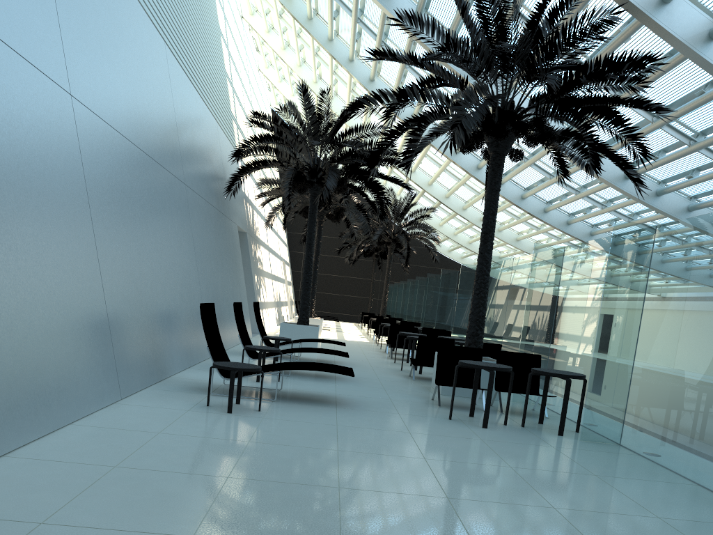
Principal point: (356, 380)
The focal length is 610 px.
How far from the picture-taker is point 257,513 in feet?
12.5

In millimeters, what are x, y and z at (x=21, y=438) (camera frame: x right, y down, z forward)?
(-2574, 446, 4671)

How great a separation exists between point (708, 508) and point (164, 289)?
7.52 metres

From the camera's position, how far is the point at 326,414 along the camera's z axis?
24.2ft

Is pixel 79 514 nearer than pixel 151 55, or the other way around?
pixel 79 514

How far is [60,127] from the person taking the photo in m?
6.05

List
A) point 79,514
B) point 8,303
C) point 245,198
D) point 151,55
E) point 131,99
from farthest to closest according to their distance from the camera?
point 245,198 > point 151,55 > point 131,99 > point 8,303 > point 79,514

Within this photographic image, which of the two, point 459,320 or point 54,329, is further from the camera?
point 459,320

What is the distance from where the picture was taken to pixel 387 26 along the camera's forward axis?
57.4 ft

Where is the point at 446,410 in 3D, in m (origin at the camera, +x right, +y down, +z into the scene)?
(1.28, 0.43, 8.61)

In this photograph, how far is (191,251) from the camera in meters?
11.3

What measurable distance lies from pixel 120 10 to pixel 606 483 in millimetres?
8828

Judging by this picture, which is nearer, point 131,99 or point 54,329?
point 54,329

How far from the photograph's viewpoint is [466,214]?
1090 inches

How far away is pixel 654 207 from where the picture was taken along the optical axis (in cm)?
1592

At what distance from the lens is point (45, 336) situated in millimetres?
5239

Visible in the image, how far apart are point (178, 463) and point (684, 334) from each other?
5.19m

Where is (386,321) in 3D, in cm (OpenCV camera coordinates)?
(109, -217, 2227)

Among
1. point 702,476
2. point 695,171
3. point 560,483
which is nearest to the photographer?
point 560,483

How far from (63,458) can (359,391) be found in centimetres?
549

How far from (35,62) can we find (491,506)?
569cm

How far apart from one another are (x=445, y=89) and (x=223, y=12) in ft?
26.5

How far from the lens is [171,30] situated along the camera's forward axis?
11.8 meters
